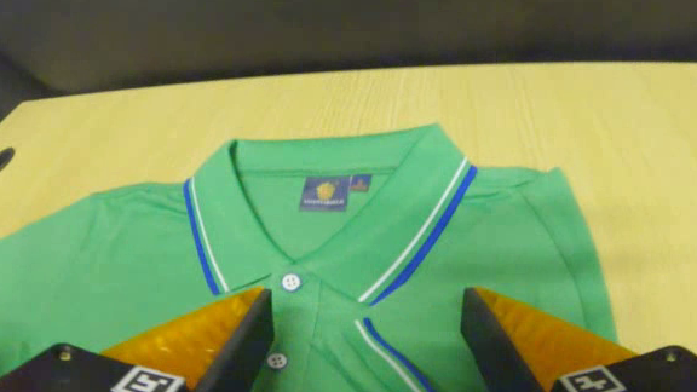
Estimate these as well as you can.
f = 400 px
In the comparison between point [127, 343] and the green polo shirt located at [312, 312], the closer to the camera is point [127, 343].
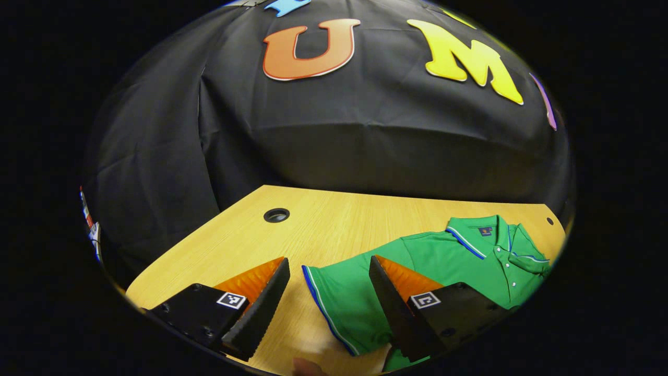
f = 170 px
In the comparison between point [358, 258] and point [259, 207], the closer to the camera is point [358, 258].
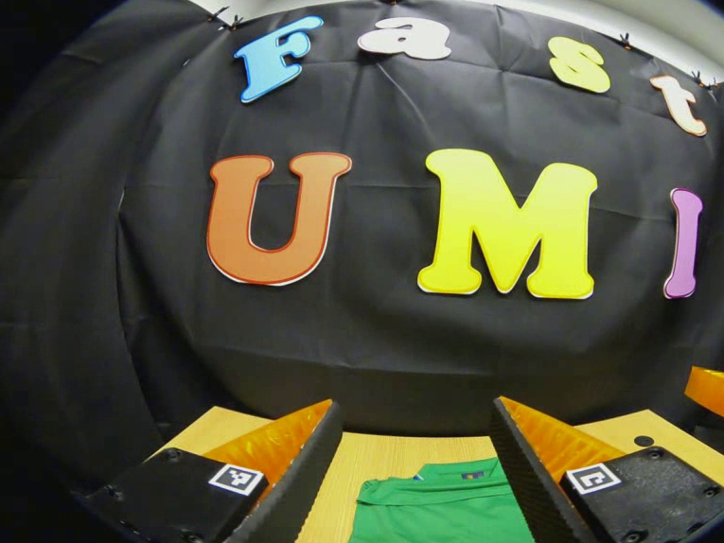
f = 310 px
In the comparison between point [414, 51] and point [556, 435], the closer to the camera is point [556, 435].
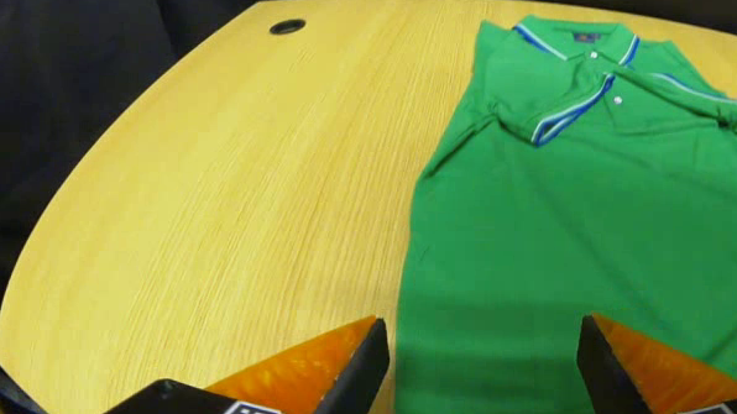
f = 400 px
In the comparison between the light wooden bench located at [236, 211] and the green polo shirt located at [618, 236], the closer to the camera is the green polo shirt.
